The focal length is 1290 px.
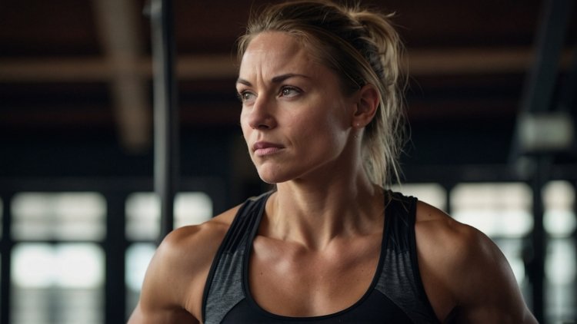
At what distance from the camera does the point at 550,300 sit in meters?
12.7

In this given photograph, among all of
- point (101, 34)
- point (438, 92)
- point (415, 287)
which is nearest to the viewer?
point (415, 287)

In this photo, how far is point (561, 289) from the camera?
12.7 m

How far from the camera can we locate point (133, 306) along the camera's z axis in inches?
524

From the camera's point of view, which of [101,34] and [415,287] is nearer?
[415,287]

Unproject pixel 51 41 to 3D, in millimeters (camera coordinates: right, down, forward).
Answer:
(-2110, -1077, 11426)

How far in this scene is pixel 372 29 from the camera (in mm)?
2477

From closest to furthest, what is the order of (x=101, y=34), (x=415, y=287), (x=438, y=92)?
(x=415, y=287), (x=101, y=34), (x=438, y=92)

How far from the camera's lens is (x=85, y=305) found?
13321mm

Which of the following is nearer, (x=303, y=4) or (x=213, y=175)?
(x=303, y=4)

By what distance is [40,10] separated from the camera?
1074cm

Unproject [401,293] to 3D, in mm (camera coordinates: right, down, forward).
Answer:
(186, 216, 2105)

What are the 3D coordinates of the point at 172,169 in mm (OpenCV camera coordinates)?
(-248, 16, 2749)

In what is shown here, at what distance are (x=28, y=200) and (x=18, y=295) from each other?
995mm

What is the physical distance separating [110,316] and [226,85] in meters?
2.67

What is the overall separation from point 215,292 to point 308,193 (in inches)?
10.3

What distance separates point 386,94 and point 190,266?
0.52 m

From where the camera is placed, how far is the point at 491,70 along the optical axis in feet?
39.2

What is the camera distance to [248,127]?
220 centimetres

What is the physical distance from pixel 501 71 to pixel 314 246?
32.6ft

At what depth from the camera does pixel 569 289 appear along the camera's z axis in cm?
1268

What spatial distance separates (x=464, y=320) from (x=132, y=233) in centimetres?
1115

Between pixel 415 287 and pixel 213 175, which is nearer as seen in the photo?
pixel 415 287
